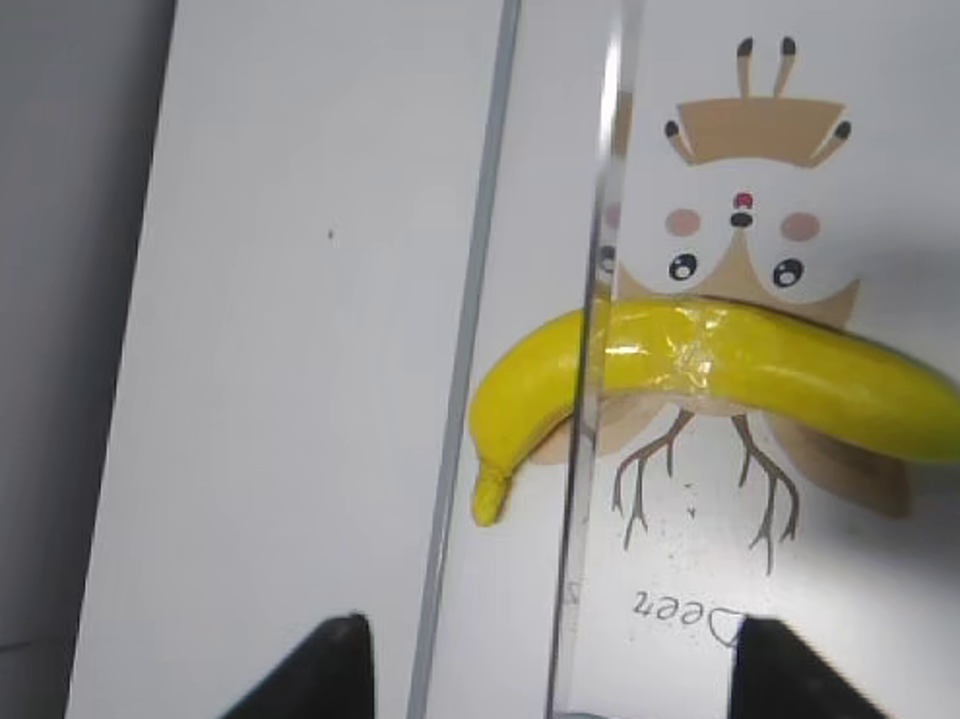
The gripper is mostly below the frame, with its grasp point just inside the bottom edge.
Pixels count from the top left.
the blade at pixel (625,37) lateral position vs fingertips: Right: 3.0 cm
the blade at pixel (625,37) vertical misalignment, end effector frame: Up: 8.7 cm
fingertips to the blade at pixel (625,37) along approach axis: 28.2 cm
